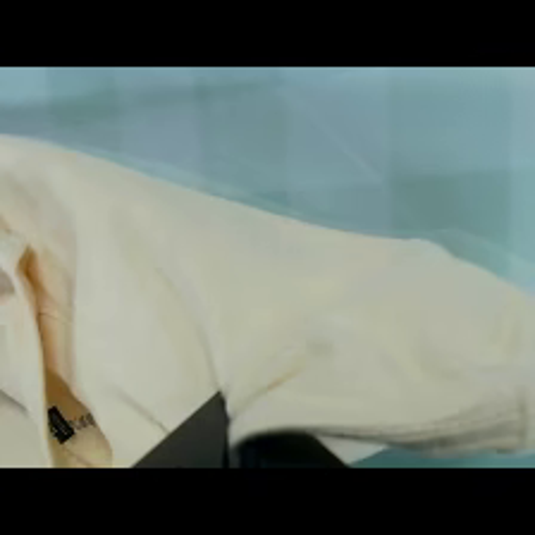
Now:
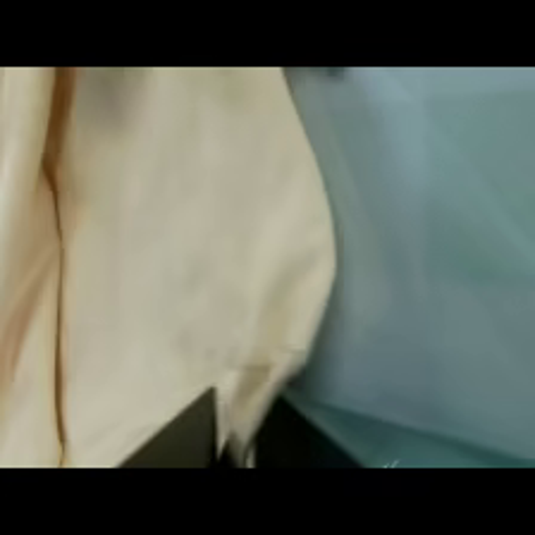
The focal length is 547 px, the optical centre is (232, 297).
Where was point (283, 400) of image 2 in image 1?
moved
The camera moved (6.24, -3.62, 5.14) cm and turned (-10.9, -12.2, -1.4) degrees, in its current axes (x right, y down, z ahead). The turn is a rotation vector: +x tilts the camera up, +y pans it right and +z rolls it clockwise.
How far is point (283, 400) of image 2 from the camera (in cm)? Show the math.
Match in image 1: it moved, so can't triangulate
Depth by eye ≈ 17.8 cm
